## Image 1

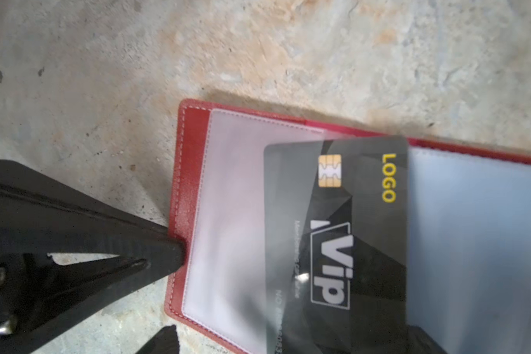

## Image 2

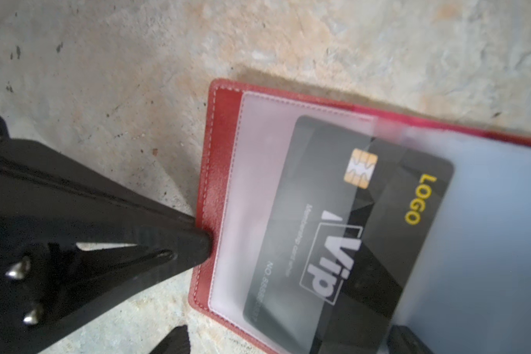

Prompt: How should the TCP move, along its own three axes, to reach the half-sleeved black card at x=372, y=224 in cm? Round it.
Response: right 3 cm; up 4 cm; forward 1 cm

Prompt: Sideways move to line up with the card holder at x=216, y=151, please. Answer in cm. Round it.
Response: left 3 cm

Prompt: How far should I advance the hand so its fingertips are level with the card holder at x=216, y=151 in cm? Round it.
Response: about 5 cm

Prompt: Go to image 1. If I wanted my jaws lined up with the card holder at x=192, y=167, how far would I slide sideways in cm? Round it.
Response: left 4 cm

